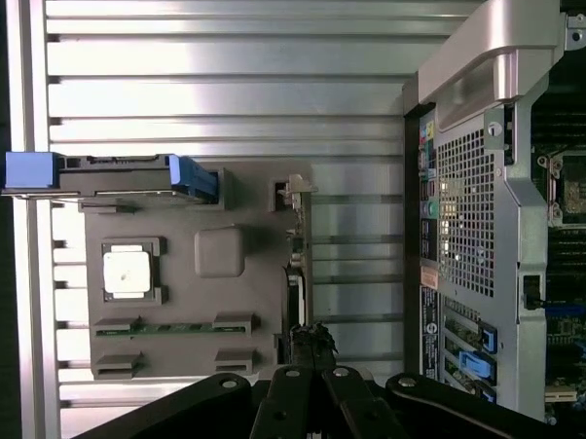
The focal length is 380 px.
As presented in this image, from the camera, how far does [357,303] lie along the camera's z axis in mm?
381

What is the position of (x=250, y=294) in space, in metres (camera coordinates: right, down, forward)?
(-0.041, 0.073, 0.373)

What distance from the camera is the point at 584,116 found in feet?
1.20

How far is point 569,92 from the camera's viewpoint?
1.187 ft

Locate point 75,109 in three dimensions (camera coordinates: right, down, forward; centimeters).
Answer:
(-21.3, -10.8, 37.4)

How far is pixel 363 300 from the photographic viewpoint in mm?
381

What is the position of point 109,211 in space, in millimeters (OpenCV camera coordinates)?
(-160, -7, 332)

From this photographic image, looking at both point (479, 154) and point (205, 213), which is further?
point (205, 213)

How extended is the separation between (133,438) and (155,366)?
0.32 metres

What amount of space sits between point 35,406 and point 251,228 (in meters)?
0.28

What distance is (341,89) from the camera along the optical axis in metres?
0.38

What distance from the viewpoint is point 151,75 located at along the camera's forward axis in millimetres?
375

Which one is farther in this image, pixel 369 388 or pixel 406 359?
pixel 406 359

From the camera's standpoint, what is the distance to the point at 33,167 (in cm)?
21.4

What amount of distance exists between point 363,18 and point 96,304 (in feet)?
1.25

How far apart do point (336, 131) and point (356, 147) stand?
2.5cm

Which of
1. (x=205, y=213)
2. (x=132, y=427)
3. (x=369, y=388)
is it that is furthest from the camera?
(x=205, y=213)

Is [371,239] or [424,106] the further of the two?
[371,239]

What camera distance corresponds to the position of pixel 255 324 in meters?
0.37

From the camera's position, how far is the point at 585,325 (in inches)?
14.56

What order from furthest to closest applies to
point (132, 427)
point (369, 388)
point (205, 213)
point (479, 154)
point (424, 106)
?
point (205, 213)
point (424, 106)
point (479, 154)
point (369, 388)
point (132, 427)

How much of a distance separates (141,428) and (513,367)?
0.712 ft

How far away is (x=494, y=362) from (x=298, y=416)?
0.669ft
